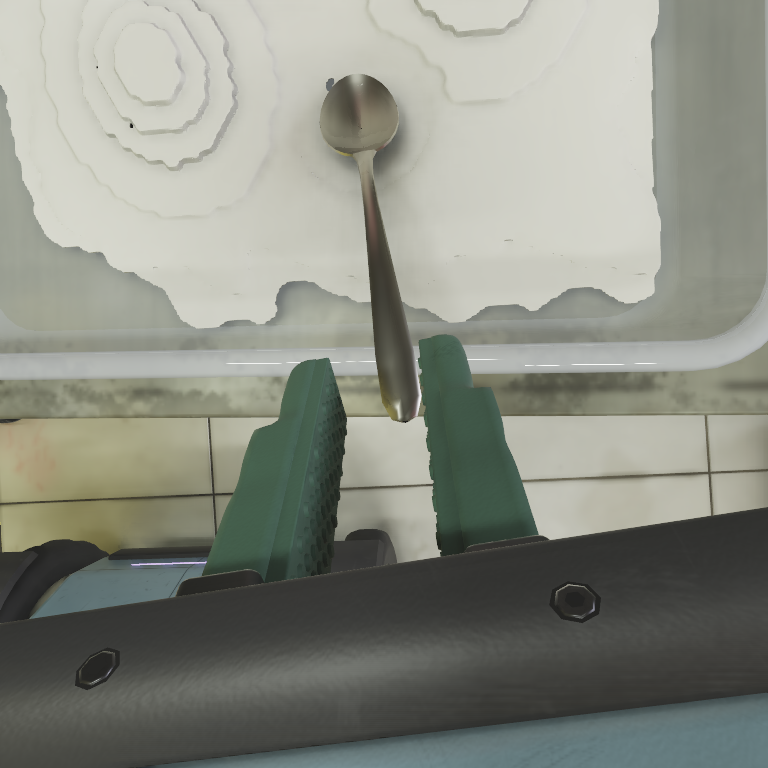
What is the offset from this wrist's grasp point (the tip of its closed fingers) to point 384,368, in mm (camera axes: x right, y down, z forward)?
(1, -4, 32)

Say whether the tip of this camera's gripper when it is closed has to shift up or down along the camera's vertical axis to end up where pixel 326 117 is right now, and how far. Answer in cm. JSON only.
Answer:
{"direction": "up", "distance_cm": 10.7}

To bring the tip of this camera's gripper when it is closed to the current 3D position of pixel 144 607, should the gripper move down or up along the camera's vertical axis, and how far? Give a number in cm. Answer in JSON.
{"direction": "down", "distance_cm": 2.7}

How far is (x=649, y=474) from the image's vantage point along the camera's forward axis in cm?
90.6

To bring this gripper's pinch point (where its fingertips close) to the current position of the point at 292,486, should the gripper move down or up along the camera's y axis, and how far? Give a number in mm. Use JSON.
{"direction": "down", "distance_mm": 19}

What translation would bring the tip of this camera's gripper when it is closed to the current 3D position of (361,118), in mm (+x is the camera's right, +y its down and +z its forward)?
(-9, -109, 87)

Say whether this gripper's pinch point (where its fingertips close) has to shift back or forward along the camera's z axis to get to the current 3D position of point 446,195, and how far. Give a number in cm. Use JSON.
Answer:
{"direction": "forward", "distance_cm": 8.2}

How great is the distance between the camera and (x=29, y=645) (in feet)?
0.220

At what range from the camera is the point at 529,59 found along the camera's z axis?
0.228 metres

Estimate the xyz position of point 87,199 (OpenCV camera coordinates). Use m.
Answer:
(-0.129, -0.080, 0.253)

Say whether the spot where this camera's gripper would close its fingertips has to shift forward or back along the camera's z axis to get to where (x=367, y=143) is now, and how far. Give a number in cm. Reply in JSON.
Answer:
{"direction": "forward", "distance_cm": 7.8}

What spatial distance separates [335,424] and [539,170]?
15.2 centimetres

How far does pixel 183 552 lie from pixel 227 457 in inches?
7.67

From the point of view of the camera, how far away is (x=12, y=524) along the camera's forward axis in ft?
3.371

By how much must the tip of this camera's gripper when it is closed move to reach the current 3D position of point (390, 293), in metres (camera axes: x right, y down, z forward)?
(0.003, -0.029, 0.038)

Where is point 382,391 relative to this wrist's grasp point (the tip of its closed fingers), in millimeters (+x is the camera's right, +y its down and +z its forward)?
(0, 3, 31)

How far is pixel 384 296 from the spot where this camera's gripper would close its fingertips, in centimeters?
4.7

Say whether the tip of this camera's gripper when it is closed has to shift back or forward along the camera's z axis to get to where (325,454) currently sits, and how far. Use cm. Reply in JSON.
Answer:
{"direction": "back", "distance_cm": 2.8}

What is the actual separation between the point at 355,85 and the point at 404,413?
0.486 feet

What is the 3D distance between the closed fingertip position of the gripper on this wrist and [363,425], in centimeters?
80.7
